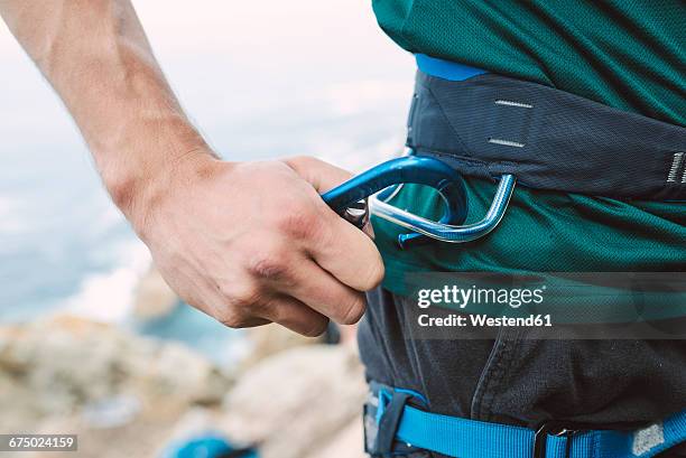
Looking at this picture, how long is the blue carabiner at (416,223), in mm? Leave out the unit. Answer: 100
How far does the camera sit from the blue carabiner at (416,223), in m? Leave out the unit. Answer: 0.566
